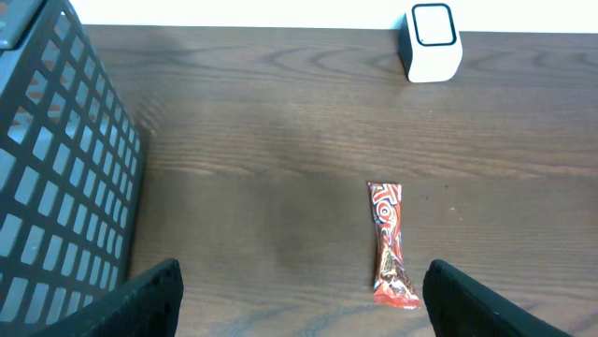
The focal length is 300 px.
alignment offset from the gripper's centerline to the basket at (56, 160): 20.4 cm left, then 3.1 cm down
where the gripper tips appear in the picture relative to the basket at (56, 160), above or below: below
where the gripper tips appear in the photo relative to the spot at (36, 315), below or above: above
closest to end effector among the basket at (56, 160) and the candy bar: basket
